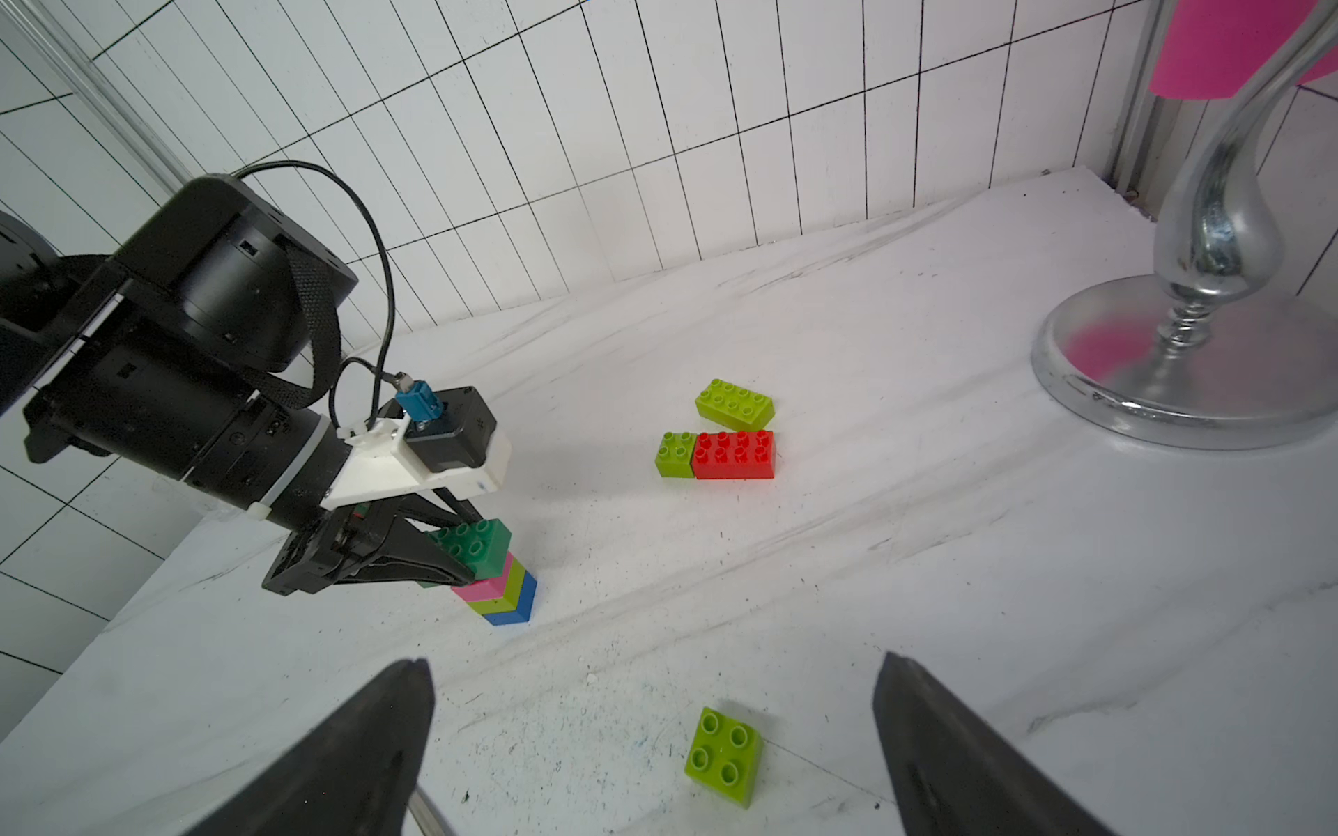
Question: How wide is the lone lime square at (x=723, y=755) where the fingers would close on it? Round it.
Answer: Maybe 3 centimetres.

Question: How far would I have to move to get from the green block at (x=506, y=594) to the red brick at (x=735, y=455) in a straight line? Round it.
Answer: Best guess: 20 centimetres.

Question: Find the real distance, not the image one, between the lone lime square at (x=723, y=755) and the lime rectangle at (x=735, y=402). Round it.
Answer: roughly 25 centimetres

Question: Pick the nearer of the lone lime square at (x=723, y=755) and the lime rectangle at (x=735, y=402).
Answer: Looks like the lone lime square.

